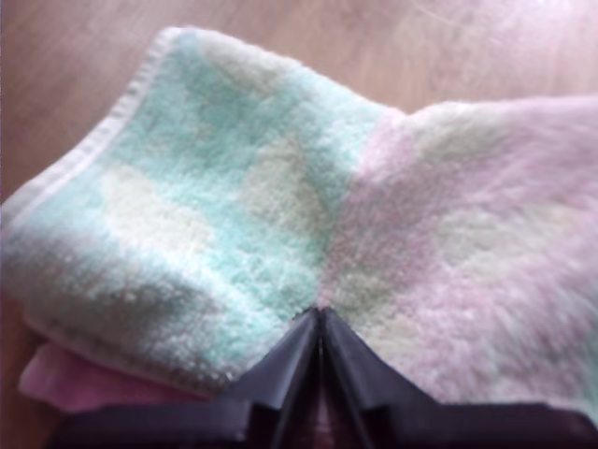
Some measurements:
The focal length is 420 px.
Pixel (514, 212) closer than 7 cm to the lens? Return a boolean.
False
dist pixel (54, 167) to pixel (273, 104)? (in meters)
0.072 m
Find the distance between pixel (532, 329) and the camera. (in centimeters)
14.3 cm
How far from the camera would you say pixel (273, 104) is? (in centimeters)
14.9 cm
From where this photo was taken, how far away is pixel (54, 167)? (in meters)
0.128 m
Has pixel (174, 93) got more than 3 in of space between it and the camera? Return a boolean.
True
